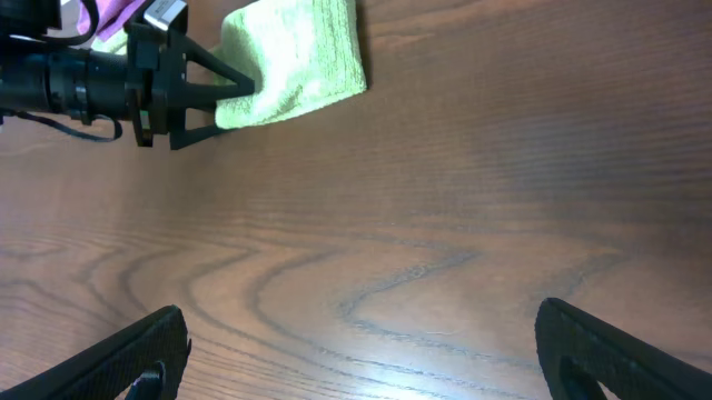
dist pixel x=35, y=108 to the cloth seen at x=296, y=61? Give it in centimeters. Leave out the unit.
21.3
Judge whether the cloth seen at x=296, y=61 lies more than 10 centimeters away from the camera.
Yep
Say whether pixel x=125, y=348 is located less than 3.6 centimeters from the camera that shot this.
Nope
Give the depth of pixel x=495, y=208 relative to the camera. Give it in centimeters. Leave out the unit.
24.0
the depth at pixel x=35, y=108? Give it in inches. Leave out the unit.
11.2
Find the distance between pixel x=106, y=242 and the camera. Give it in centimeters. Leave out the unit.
46.3
